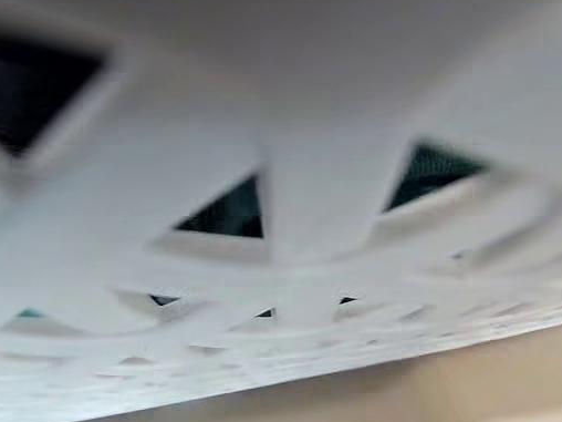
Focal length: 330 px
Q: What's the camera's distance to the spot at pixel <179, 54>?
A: 0.033 m from the camera.
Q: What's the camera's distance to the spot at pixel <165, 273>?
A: 0.062 m from the camera.
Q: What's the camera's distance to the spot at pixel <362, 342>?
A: 0.124 m from the camera.
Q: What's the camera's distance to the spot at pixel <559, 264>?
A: 0.096 m from the camera.
